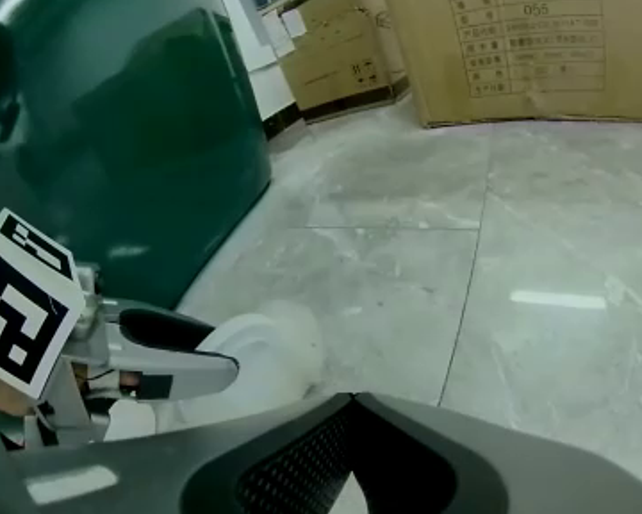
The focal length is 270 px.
What distance is the point at x=229, y=291 from the camera at? Report lengths in cm.

42.3

what depth is the point at x=225, y=306 at
Report lengths in cm.

39.8

Is the point at x=562, y=190 further back in the scene than the point at x=366, y=170?

No

How much distance separates the camera from the point at x=407, y=33? Report lengths in cm.

44.6

Which of the point at x=555, y=122 and the point at x=227, y=29 is the camera farther from?

point at x=227, y=29

Using depth, how far is the point at x=555, y=122 from the point at x=562, y=190? Report lengths in cm.

26.8

Measure the point at x=225, y=306 to the point at x=229, y=291, straight line. Report lengths in cm.

3.1

